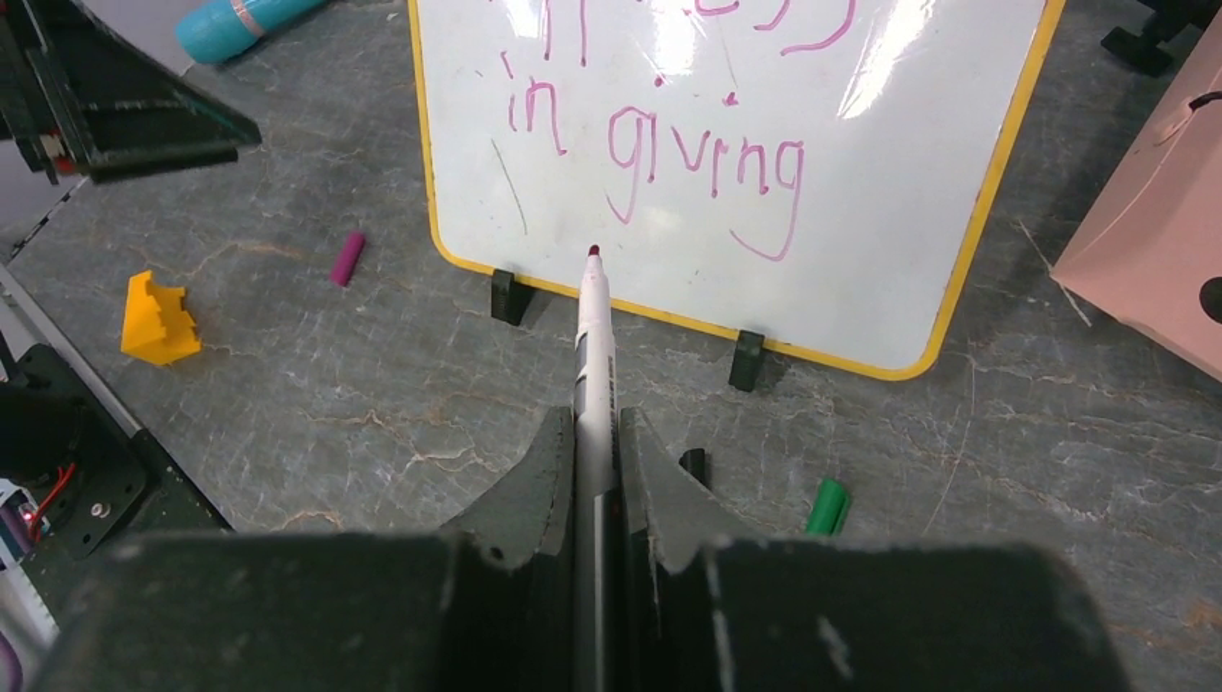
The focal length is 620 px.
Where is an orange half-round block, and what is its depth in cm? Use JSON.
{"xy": [159, 342], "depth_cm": 44.4}
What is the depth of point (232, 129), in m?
0.343
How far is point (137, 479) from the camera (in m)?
0.425
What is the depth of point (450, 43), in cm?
33.0
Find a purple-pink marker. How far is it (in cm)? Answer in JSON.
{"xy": [345, 263], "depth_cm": 44.5}
